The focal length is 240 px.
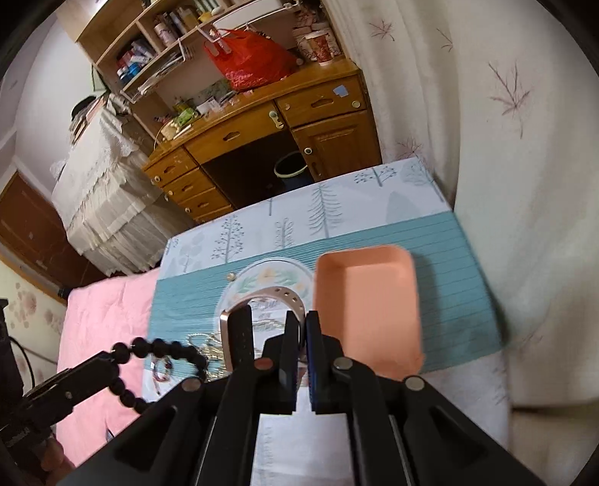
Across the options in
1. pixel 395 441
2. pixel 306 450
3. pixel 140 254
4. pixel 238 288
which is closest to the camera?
pixel 395 441

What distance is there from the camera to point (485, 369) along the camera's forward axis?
0.186 meters

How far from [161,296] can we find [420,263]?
54.5 cm

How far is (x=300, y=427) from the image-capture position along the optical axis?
0.776ft

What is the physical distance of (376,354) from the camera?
259 millimetres

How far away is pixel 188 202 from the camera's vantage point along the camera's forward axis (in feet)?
4.158

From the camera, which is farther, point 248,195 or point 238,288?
point 248,195

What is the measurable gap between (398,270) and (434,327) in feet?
0.314

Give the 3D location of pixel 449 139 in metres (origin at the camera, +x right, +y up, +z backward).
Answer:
(0.273, 0.195, -0.335)

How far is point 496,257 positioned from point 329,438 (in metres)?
0.313

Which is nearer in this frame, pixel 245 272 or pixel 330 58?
pixel 245 272

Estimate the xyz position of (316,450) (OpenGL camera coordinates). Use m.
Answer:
(0.022, -0.264, -0.210)

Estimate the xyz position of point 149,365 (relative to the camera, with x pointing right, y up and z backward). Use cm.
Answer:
(-33.2, -26.4, -38.4)

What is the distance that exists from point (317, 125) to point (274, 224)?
63.2cm

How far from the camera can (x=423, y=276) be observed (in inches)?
11.39

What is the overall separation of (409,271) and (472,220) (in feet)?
0.406

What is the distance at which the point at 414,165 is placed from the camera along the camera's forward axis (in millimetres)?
400

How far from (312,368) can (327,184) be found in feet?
1.375

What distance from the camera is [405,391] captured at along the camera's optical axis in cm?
5.9

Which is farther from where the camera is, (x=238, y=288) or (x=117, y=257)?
(x=117, y=257)

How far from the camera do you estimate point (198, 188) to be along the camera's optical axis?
1.188 m

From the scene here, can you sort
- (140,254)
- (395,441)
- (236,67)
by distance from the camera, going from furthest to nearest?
(140,254)
(236,67)
(395,441)

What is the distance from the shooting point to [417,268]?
29.8cm
